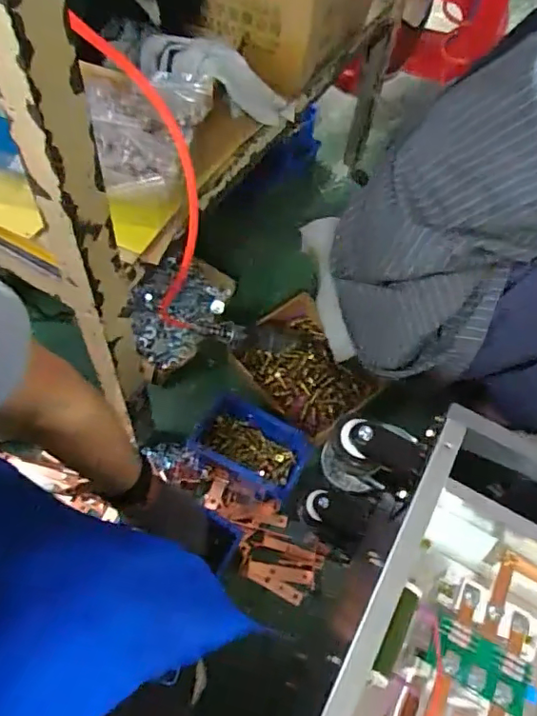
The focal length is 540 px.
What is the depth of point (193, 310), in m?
0.893
